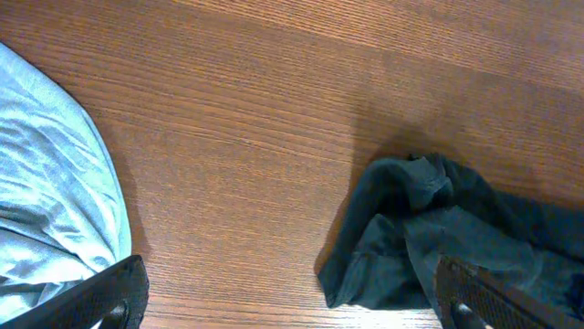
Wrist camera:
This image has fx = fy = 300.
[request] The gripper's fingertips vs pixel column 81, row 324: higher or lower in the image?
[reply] higher
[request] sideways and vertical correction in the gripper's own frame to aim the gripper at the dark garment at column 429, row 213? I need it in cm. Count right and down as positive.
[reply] (+11.8, +7.7)
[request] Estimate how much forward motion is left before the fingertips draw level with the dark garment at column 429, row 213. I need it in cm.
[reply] 13.9
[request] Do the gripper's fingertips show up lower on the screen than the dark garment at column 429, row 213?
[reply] yes
